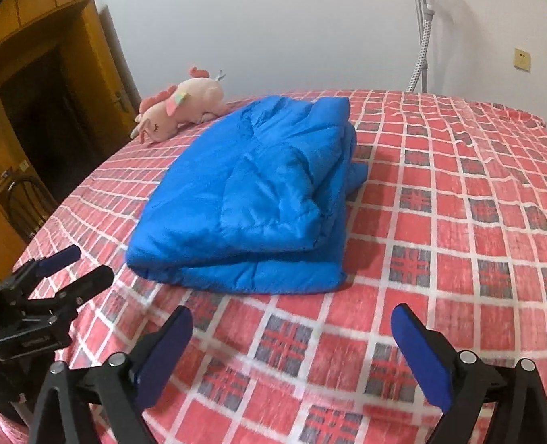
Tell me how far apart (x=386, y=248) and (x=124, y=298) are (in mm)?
316

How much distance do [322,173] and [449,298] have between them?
0.160 metres

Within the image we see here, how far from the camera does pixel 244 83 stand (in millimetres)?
1194

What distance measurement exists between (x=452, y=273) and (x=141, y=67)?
2.032 meters

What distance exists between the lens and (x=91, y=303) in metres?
0.273

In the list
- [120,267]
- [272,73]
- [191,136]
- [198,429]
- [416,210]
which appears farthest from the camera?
[272,73]

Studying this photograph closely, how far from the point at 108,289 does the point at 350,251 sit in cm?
32.1

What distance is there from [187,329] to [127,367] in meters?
0.044

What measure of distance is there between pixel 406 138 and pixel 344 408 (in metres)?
0.415

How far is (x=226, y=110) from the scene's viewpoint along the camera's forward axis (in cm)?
73.2

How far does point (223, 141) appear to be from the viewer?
0.911 ft

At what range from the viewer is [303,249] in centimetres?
16.4

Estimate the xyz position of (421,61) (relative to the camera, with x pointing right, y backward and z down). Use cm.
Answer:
(49.2, -60.6, -56.6)

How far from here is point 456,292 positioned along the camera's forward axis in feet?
0.569

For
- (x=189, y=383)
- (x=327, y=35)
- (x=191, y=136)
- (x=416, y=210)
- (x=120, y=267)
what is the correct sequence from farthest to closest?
(x=327, y=35) → (x=191, y=136) → (x=120, y=267) → (x=416, y=210) → (x=189, y=383)

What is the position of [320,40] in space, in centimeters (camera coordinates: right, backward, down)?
(18.7, -86.4, -81.0)

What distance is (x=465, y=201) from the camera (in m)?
0.244

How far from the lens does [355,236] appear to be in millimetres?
252

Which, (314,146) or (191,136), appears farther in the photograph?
(191,136)

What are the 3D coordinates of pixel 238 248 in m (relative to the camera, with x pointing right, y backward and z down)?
(-0.026, -0.179, 0.019)

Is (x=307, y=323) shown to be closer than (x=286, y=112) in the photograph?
Yes

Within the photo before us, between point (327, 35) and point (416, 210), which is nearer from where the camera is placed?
point (416, 210)

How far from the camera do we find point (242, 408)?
0.507ft
